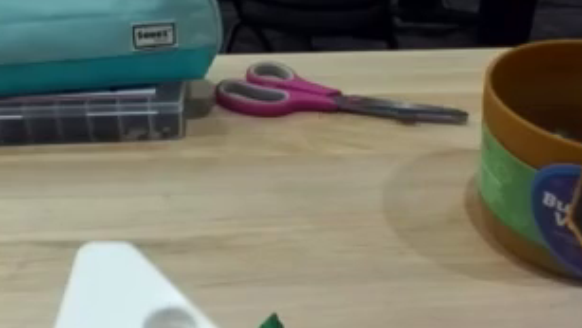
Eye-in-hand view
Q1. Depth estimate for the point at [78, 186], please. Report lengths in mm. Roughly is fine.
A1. Approximately 488 mm

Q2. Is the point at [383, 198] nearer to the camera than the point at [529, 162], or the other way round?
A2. The point at [529, 162]

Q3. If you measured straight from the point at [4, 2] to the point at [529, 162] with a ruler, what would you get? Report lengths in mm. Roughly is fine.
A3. Approximately 385 mm

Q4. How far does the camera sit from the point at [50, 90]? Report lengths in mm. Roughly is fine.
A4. Approximately 535 mm

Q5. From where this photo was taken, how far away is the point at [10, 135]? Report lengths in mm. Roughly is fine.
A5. Approximately 528 mm

